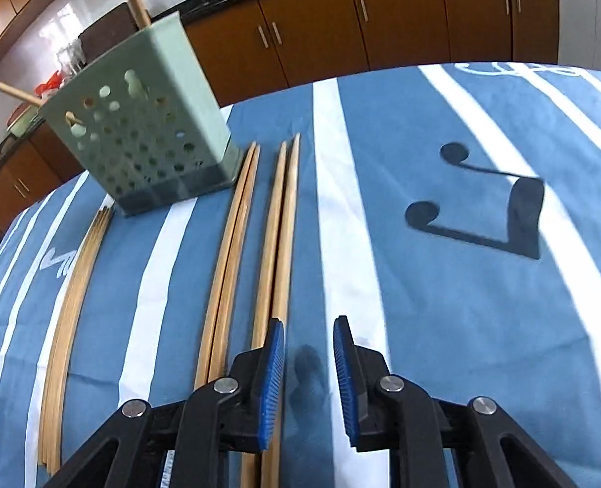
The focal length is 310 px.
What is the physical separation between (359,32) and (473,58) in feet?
1.935

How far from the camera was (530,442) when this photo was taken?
0.045m

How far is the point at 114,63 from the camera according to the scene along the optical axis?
5.80 inches

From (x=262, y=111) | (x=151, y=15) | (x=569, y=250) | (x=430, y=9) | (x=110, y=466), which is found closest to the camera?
(x=110, y=466)

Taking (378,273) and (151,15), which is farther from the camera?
(151,15)

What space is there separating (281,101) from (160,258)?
22.0 centimetres

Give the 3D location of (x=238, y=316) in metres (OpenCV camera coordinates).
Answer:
(-0.034, 0.040, 0.164)

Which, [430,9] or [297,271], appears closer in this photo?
[297,271]

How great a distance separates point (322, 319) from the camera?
14.8cm

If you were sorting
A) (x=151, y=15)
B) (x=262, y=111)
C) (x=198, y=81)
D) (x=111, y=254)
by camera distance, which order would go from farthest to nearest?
(x=151, y=15)
(x=262, y=111)
(x=111, y=254)
(x=198, y=81)

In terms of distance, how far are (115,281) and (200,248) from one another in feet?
0.281

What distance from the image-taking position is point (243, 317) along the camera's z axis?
163mm

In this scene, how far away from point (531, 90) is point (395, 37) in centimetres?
114.1

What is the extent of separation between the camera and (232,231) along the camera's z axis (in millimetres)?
201

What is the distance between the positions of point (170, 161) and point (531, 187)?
26.6cm

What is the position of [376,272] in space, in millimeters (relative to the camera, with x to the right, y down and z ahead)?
(40, 15, 156)

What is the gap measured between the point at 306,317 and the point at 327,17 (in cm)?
131.4

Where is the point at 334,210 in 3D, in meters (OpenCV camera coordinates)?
(0.022, -0.021, 0.192)

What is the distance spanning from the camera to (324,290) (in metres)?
0.159

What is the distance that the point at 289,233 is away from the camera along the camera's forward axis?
18.8 cm

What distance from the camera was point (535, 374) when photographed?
0.097 metres

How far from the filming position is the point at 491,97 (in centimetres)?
23.6

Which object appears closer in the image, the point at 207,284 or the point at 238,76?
the point at 207,284
